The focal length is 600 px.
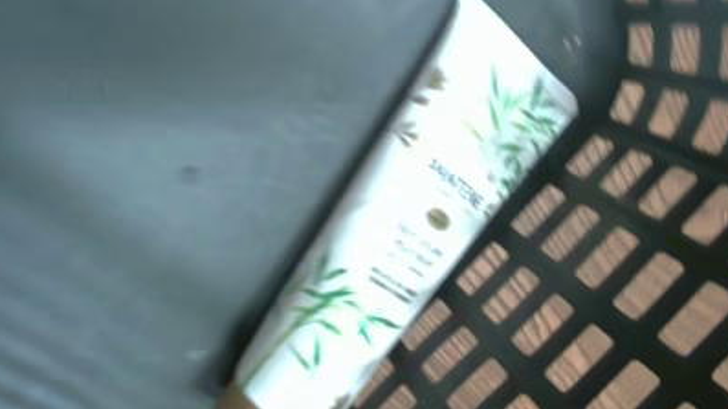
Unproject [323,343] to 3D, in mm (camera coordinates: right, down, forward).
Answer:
(-16, 56, 239)

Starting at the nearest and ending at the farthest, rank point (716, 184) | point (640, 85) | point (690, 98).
point (716, 184)
point (690, 98)
point (640, 85)

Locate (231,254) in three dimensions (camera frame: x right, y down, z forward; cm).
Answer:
(-5.6, 2.2, 25.9)

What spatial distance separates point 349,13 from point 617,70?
0.122m

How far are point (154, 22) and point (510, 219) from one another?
16.8 cm

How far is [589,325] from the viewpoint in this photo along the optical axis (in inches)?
8.50

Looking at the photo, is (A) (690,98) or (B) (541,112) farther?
(B) (541,112)

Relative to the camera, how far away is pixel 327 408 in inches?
9.58

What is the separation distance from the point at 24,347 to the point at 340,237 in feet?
0.448

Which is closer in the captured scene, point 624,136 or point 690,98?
point 690,98

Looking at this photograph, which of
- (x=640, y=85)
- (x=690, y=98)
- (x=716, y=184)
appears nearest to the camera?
(x=716, y=184)

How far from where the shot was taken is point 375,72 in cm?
24.7

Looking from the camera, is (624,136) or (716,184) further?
(624,136)

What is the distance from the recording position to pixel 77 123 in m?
0.226

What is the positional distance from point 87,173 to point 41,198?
0.019 meters

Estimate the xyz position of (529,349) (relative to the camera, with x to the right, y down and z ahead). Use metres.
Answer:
(0.065, 0.057, 0.228)

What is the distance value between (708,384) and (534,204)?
0.374 feet

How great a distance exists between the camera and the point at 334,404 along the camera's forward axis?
244 mm

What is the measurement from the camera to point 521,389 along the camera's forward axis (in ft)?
0.716

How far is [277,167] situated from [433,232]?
0.228ft

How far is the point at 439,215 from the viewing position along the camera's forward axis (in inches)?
9.66

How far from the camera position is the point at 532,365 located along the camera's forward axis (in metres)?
0.222

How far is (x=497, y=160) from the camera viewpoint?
0.838 feet
